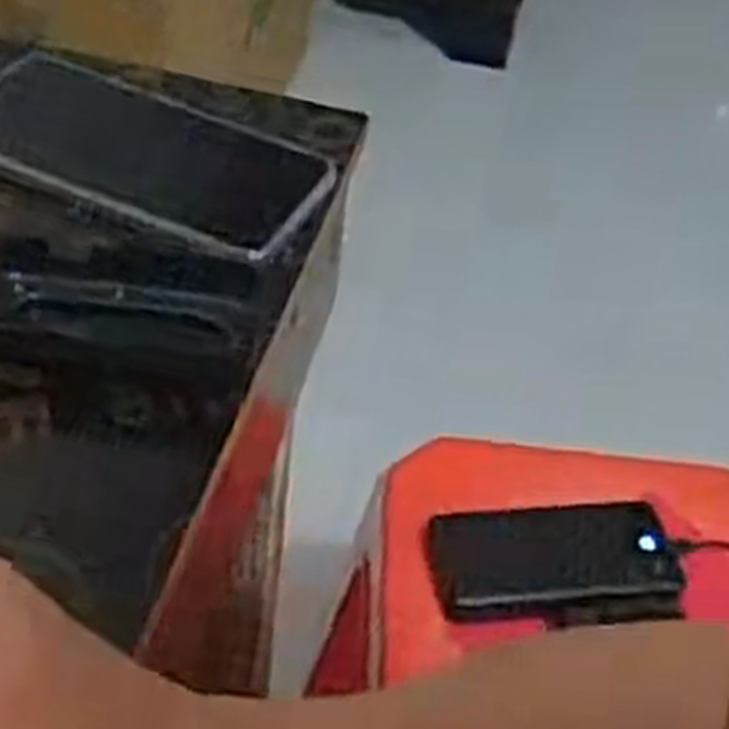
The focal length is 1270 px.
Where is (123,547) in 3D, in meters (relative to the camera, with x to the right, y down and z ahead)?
(-0.089, 0.068, 0.470)

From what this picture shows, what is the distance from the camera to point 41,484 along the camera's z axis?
0.46 metres

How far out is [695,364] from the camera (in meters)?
1.09

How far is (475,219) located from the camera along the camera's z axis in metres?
1.04

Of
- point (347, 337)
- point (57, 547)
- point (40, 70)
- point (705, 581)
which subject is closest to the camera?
point (57, 547)

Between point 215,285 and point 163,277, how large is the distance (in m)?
0.02

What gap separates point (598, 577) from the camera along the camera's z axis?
0.86 metres

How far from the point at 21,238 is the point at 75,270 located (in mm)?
27

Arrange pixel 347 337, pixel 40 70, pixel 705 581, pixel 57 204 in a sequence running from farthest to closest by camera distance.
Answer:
pixel 347 337
pixel 705 581
pixel 40 70
pixel 57 204

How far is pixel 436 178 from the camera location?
1033mm

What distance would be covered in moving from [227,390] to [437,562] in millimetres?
416

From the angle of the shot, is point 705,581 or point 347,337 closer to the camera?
point 705,581

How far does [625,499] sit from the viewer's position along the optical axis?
2.972 feet

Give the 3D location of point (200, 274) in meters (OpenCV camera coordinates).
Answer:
(-0.065, -0.036, 0.499)

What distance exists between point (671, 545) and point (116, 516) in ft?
1.68

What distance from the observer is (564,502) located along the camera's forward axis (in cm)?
89.8

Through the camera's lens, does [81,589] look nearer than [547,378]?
Yes

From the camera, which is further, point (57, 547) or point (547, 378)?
point (547, 378)

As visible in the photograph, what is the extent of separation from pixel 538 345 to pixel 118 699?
0.86 meters

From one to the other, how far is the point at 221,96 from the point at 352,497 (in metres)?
0.52

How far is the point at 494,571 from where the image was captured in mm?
858

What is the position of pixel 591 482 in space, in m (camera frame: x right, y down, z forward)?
(0.158, 0.082, 0.914)

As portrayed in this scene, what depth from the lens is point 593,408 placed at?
3.623 ft
